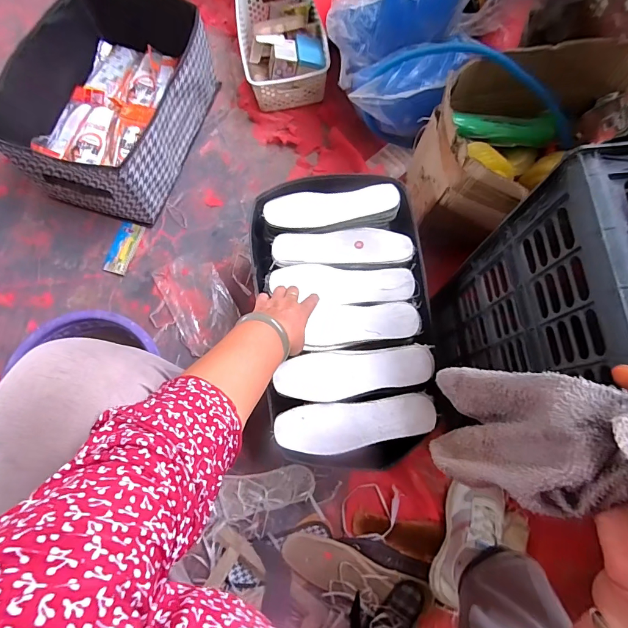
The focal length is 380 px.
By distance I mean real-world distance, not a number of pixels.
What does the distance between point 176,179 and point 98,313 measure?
373mm

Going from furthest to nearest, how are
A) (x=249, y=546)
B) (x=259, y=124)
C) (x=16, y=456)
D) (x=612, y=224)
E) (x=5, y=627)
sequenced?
(x=259, y=124) > (x=249, y=546) > (x=612, y=224) > (x=16, y=456) > (x=5, y=627)

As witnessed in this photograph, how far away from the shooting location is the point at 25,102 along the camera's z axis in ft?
2.55

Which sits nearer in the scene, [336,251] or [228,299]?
[336,251]

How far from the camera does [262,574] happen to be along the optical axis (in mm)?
654

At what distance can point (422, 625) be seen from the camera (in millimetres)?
638

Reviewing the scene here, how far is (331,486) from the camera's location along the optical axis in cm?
70.0

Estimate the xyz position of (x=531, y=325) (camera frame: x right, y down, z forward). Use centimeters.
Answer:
(25.3, 1.5, 45.0)

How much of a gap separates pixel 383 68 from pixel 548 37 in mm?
383

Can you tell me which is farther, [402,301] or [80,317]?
[80,317]

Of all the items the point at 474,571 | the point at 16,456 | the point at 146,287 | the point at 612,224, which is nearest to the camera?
the point at 16,456

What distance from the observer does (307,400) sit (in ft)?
1.84

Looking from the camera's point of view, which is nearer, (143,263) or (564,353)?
(564,353)

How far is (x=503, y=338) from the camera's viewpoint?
52.4cm

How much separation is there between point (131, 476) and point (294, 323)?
30.0cm

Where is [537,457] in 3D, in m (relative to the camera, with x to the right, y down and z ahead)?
(0.148, 0.096, 0.252)

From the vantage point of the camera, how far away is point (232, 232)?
847 mm

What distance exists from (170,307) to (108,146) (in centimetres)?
38.9

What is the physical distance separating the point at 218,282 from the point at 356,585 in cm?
63.3

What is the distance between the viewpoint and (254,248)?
646mm

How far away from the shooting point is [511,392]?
0.28 m

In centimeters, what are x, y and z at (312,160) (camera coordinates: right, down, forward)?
(-0.5, -36.1, 90.9)

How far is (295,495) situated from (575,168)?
635 mm
